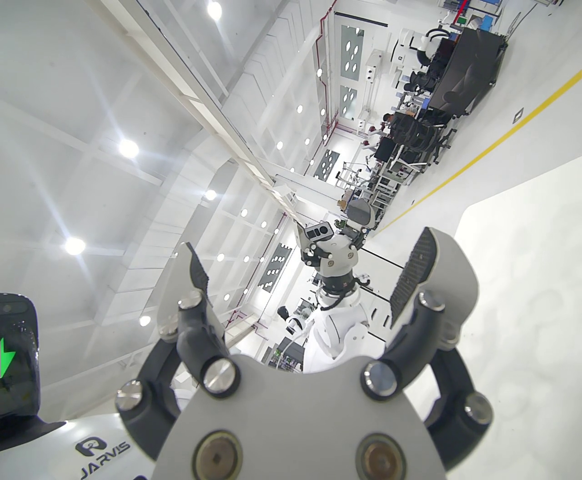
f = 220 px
From this vantage point, how far off is pixel (124,314)?
[a] 0.35 m
[b] 3.47 m
[c] 1.62 m
[d] 0.75 m

b

Looking at this photo, is pixel (112,150) farther from the camera than pixel (425,408)?
[a] Yes
[b] No

a

Pixel (147,164) — depth?
[a] 4.70 m
[b] 10.06 m
[c] 3.22 m
[d] 6.88 m

c

What's farther from the viewpoint: pixel (282,229) or pixel (316,252)?
[a] pixel (316,252)
[b] pixel (282,229)

b

Depth estimate for pixel (86,202), please.
[a] 1.35 m
[b] 2.67 m

b

